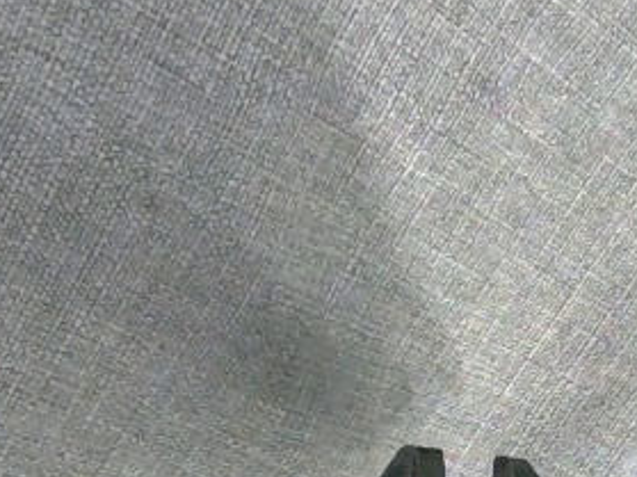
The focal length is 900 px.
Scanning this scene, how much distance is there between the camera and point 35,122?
0.132 meters

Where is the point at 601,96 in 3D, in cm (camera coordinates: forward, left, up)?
(15.2, -4.8, 2.4)

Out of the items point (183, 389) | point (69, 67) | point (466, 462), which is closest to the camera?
point (69, 67)

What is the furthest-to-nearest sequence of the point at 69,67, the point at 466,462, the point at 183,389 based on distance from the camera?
the point at 466,462
the point at 183,389
the point at 69,67

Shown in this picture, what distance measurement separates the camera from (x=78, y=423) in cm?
15.0

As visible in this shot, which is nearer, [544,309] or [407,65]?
[407,65]

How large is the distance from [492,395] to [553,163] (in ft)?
0.151

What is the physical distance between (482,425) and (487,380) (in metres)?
0.010

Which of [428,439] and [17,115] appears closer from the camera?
[17,115]

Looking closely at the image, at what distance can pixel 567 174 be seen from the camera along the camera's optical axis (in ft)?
0.509

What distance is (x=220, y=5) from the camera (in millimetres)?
132

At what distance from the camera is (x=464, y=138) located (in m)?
0.148

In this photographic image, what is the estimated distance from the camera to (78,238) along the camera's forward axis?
0.458 feet

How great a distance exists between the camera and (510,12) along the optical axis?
142 mm

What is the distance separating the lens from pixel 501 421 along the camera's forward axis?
170 mm

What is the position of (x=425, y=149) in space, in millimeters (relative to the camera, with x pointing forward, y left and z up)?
(147, -18, 14)

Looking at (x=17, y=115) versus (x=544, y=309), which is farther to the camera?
(x=544, y=309)

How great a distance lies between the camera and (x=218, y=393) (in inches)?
6.06

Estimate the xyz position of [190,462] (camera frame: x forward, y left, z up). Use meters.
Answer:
(0.157, 0.022, -0.039)

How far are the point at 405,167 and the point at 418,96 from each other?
0.037 feet

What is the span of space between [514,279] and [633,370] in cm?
3.7

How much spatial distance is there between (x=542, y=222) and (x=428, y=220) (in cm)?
2.2
